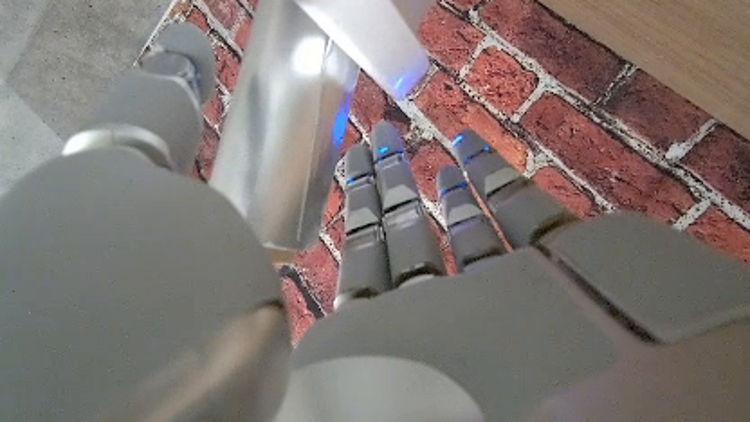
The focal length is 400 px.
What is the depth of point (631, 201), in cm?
42.2
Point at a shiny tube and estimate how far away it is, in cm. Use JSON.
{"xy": [282, 141], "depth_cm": 13.2}
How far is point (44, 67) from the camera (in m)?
0.84
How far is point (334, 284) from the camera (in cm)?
57.1
